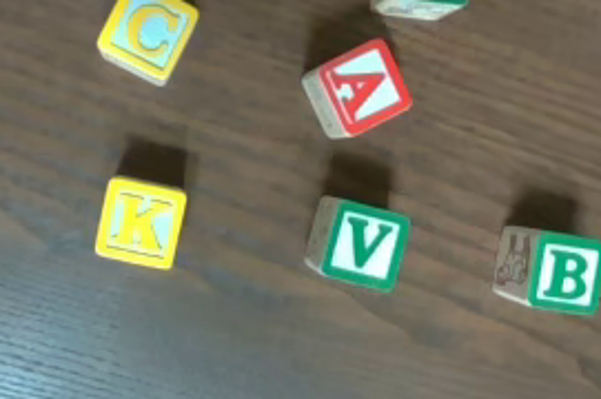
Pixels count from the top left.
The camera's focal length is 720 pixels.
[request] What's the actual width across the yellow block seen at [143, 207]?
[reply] About 2.8 centimeters
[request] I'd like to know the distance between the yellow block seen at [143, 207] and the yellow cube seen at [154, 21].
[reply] About 7.0 centimeters
